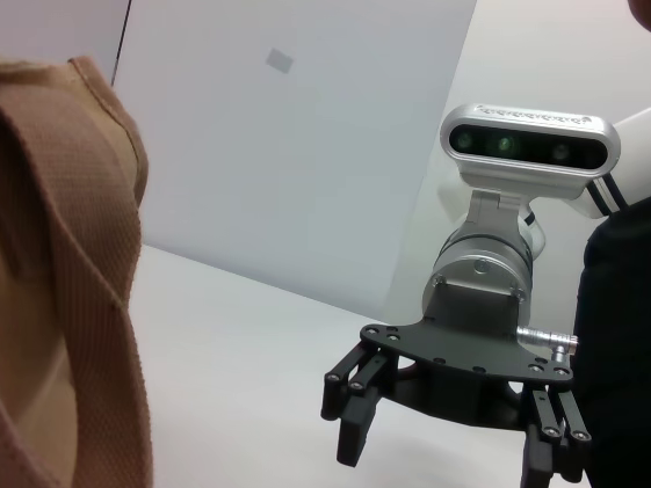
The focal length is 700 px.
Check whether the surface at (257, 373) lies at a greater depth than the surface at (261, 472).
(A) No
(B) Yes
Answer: (B) Yes
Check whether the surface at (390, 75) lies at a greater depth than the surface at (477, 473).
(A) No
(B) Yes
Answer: (B) Yes
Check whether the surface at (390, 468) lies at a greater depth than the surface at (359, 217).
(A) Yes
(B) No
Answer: (B) No
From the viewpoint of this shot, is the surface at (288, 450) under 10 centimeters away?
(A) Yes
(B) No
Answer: (B) No
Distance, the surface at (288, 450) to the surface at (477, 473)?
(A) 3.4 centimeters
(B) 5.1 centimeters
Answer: (B) 5.1 centimeters
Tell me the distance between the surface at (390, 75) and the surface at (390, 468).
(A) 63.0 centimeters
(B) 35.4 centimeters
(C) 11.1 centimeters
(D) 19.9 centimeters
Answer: (D) 19.9 centimeters
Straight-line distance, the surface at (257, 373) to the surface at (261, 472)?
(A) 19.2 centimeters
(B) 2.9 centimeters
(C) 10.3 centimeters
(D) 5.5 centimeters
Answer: (D) 5.5 centimeters
